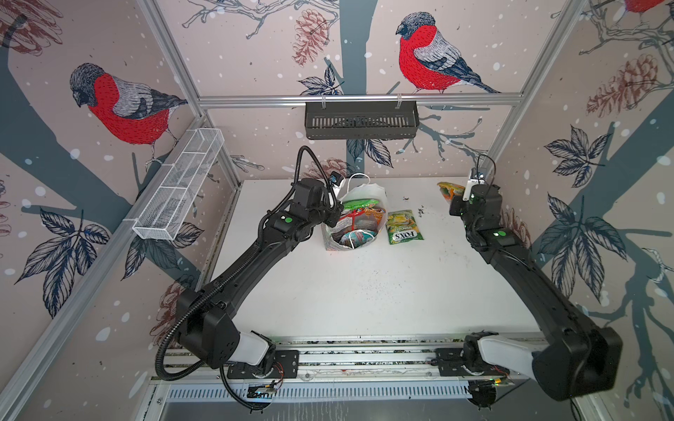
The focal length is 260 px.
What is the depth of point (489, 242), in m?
0.547
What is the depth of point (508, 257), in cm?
51.6
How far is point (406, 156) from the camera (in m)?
1.185
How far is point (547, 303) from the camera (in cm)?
44.2
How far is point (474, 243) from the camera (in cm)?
58.4
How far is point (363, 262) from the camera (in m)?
0.959
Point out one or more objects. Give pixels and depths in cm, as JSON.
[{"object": "black corrugated cable conduit", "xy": [292, 187], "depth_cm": 60.0}]
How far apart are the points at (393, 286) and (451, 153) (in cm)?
65.9
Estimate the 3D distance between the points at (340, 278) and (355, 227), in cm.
19.3
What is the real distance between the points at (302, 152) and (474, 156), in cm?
91.4
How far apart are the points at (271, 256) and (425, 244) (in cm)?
69.0
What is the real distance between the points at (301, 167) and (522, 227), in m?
0.880
